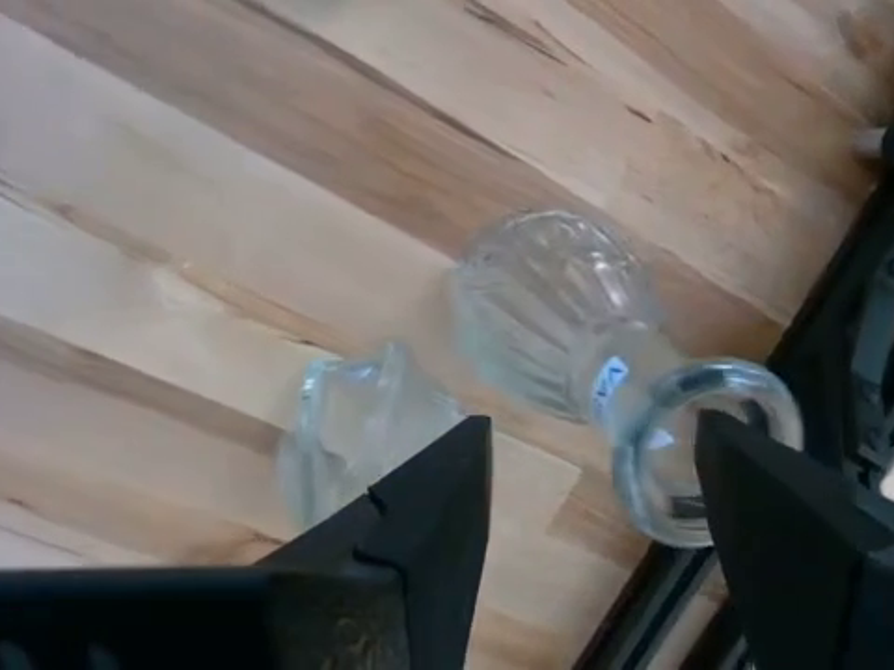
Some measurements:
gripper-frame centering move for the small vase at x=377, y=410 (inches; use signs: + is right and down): [-2.9, 2.2]
